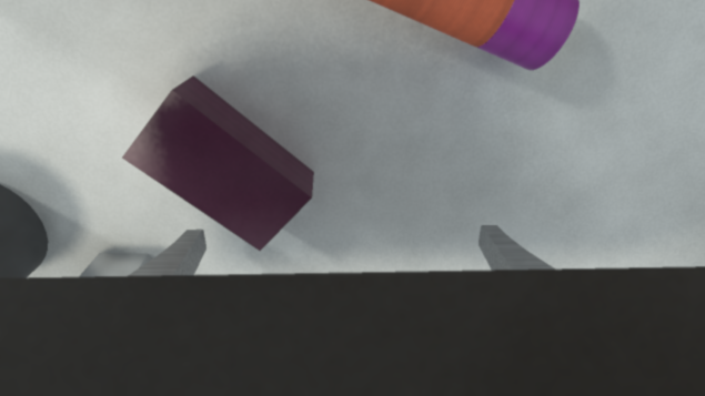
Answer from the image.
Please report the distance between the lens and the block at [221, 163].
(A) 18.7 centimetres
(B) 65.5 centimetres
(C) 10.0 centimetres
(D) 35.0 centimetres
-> C
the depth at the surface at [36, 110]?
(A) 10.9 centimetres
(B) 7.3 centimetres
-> A
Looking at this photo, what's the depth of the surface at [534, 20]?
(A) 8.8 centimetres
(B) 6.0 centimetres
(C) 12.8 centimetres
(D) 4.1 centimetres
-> A
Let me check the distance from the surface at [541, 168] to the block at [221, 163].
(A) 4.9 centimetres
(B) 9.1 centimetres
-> B
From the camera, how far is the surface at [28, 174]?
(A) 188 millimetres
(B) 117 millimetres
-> B
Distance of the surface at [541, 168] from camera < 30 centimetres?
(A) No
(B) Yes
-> B
